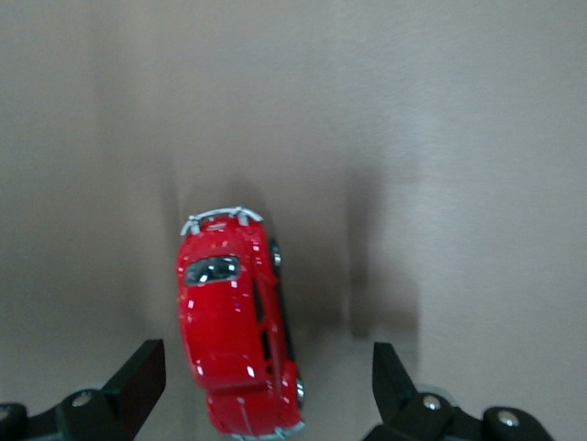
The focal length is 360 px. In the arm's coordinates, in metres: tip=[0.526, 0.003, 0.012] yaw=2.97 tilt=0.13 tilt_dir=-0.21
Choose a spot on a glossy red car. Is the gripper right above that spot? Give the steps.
Glossy red car: at (233, 325)
Spot straight below the gripper: (272, 351)
Error right in the picture ≈ -0.009 m
Error up in the picture ≈ 0.024 m
Picture right, in the arm's axes = (cos(yaw), sin(yaw)) = (cos(2.97), sin(2.97)) = (-0.985, 0.171)
Picture up, in the arm's axes = (-sin(yaw), cos(yaw)) = (-0.171, -0.985)
Move = error right × picture right + error up × picture up = -0.009 × (-0.985, 0.171) + 0.024 × (-0.171, -0.985) = (0.005, -0.025) m
New position = tip + move = (0.526, 0.003) + (0.005, -0.025) = (0.531, -0.022) m
Length of the move = √(0.005² + (-0.025)²) = 0.025 m
Lined up (within 0.02 m)? 0.025 ≥ 0.02, so no
